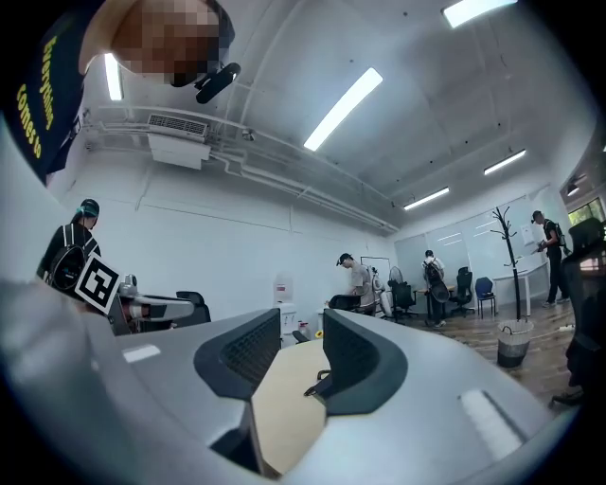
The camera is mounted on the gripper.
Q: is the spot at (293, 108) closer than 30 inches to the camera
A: No.
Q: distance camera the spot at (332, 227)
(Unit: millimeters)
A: Close to 3386 millimeters.
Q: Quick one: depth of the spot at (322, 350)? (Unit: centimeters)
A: Approximately 71.8 centimeters.
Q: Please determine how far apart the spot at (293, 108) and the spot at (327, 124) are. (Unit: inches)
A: The distance is about 40.1 inches.
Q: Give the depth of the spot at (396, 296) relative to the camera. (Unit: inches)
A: Roughly 123.5 inches from the viewpoint.
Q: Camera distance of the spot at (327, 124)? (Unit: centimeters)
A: Roughly 136.6 centimeters from the viewpoint.
